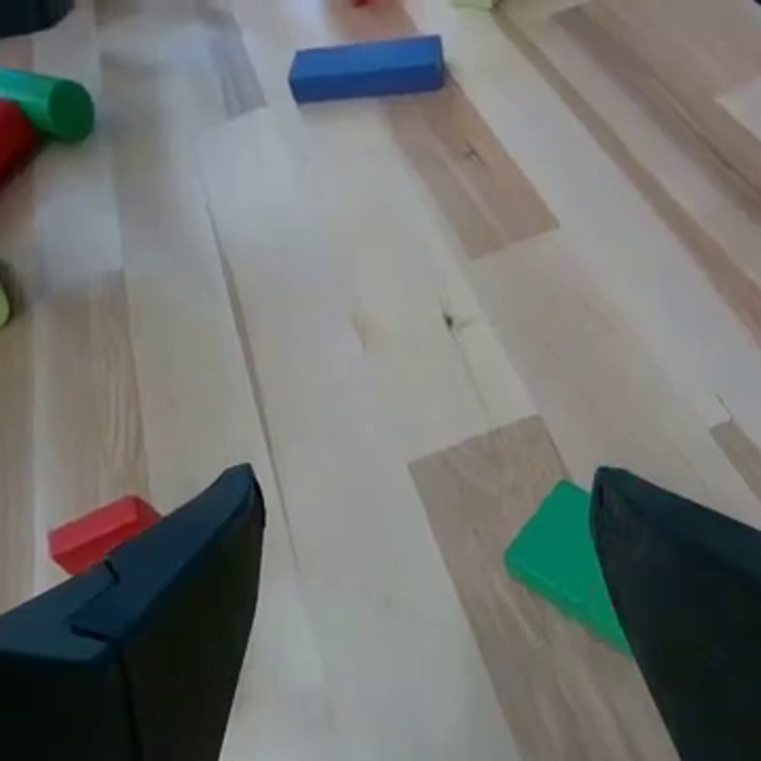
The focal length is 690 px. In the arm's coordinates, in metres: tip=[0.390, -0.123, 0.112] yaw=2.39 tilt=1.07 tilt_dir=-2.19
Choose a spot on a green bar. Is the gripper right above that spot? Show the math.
Green bar: at (569, 561)
Spot straight below the gripper: (486, 689)
Error right in the picture: about 0.026 m
Error up in the picture: about 0.027 m
Picture right, in the arm's axes = (cos(yaw), sin(yaw)) = (cos(2.39), sin(2.39)) = (-0.731, 0.683)
Picture up, in the arm's axes = (-sin(yaw), cos(yaw)) = (-0.683, -0.731)
Move = error right * picture right + error up * picture up = 0.026 * (-0.731, 0.683) + 0.027 * (-0.683, -0.731) = (-0.037, -0.002) m
Goal = tip + move = (0.390, -0.123) + (-0.037, -0.002) = (0.353, -0.125) m
Length of the move = sqrt((-0.037)^2 + (-0.002)^2) = 0.037 m
Lined up (within 0.02 m)? 0.037 >= 0.02, so no
